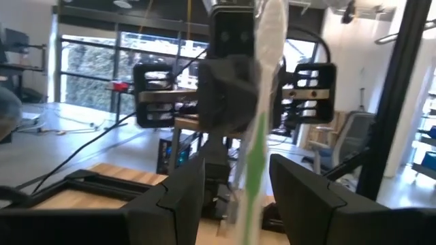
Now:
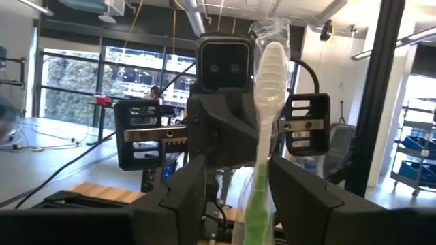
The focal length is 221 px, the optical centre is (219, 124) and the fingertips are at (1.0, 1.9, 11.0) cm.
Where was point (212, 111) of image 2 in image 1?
[219, 75]
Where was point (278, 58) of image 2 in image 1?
[277, 14]
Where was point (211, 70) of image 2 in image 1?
[222, 37]
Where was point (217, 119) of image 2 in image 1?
[224, 82]
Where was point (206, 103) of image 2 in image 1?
[215, 67]
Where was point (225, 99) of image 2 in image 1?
[232, 64]
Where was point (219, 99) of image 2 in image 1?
[227, 63]
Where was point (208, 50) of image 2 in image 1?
[220, 18]
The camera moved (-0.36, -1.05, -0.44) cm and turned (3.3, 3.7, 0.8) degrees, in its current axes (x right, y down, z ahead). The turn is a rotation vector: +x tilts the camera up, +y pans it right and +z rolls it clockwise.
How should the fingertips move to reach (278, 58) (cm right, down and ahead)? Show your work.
In image 1: (277, 14)
Lens distortion: small
Corrected for the turn = (277, 14) rotated by (-3.3, -3.7, -0.8) degrees = (259, 30)
Parallax in y = 30 - 58 = -28 px
Pixels from centre = 30 - 124 = -94 px
Depth = (focal length * move down - pixels from centre * move ahead) / parallax = (221 * (-1.05) - (-94) * (-0.44)) / (-28) = (-232.05 - 41.36) / (-28) = -273.41 / (-28) = 9.8 cm
Right of the camera = (x - centre x) * depth / focal length = (278 - 219) * 9.8 / 221 = 2.6 cm
Down from the camera = (y - centre y) * depth / focal length = (58 - 124) * 9.8 / 221 = -2.9 cm
From the fingertips = (right, down, depth) - fingertips = (2.6, -2.9, 9.8) - (1.0, 1.9, 11.0) = (1.6, -4.8, -1.2) cm
Is that point where the fingertips would close? no
